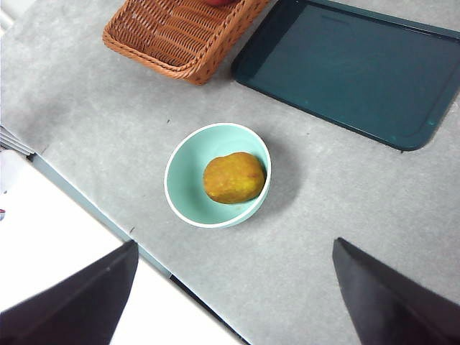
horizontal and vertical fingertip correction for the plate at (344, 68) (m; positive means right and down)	[+0.136, -0.045]
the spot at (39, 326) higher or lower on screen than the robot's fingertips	lower
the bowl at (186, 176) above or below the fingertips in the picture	above
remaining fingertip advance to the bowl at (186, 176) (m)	0.250
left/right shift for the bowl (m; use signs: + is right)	-0.059
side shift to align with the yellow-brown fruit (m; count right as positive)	-0.002
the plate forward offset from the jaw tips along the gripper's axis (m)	0.321
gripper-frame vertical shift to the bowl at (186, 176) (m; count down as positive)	+0.072
